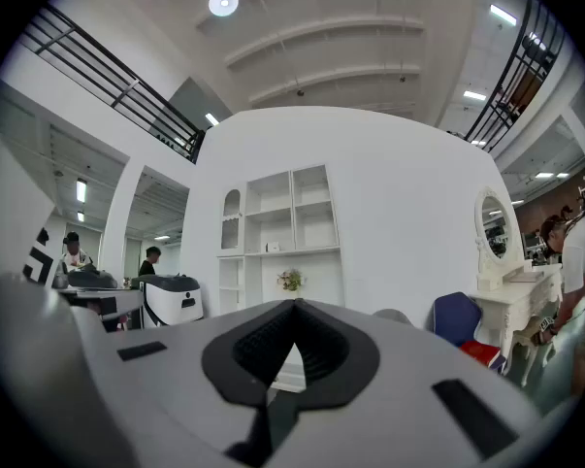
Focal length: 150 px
Prompt: camera-to-point at [238, 185] minus camera-to-point at [385, 226] (metres)? A rough figure will do.
Response: The point at [238, 185] is 0.2 meters farther back.

Prompt: Can you measure the point at [238, 185] to the point at [200, 190] (metres)? A rough figure will do.
Response: roughly 1.0 meters

Prompt: From where the camera is, is the point at [275, 96] the more distant one compared to the point at [344, 136]? Reply YES or NO.
Response: YES

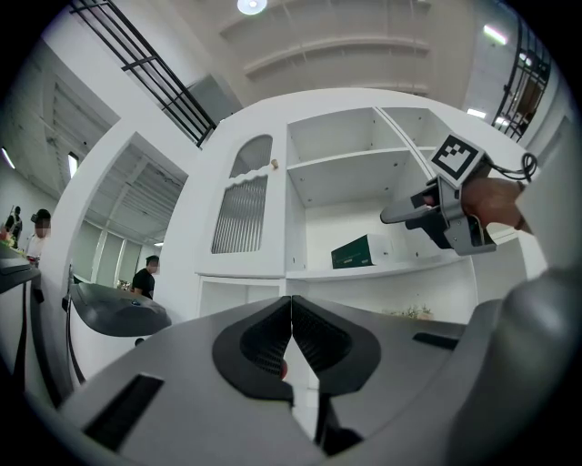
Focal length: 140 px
Prompt: camera-to-point at [291, 116] minus camera-to-point at [267, 251] (metres)? A rough figure will do.
Response: The point at [291, 116] is 0.7 meters farther back.

Prompt: Can you measure the point at [316, 256] to the point at [317, 146] (metres)? A rough figure will do.
Response: roughly 0.5 meters

Prompt: From where the camera is, is the point at [265, 265] the more distant one compared to the point at [316, 256]? Reply YES or NO.
Response: NO

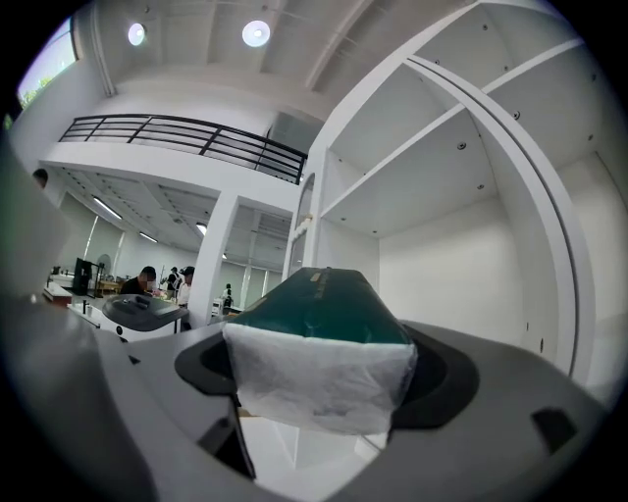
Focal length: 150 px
Prompt: Can you measure the point at [279, 343] to the point at [242, 182] (metres)? A rough figure will do.
Response: roughly 2.0 meters

Prompt: From where the camera is, is the point at [372, 184] the more distant one compared to the point at [296, 361]? Reply YES or NO.
Response: YES

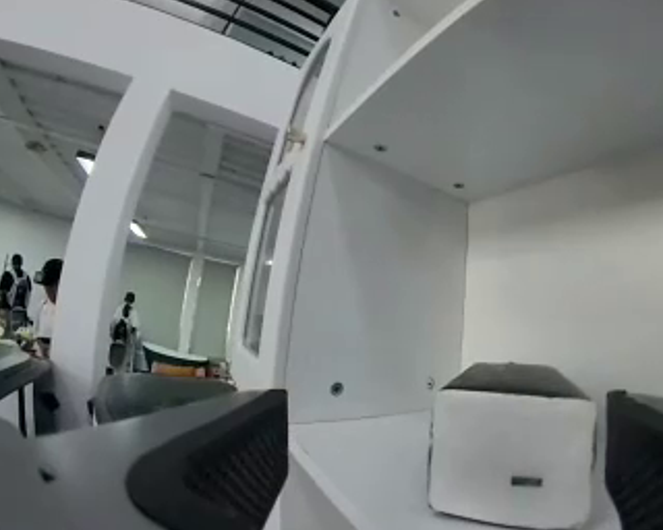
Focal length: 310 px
Prompt: Can you measure the point at [529, 392] to the point at [185, 32] (metres)? A rough figure will do.
Response: roughly 2.1 meters

Prompt: From where the camera is, is the point at [529, 392] the more distant one compared to the point at [222, 61]? Reply YES or NO.
Response: NO

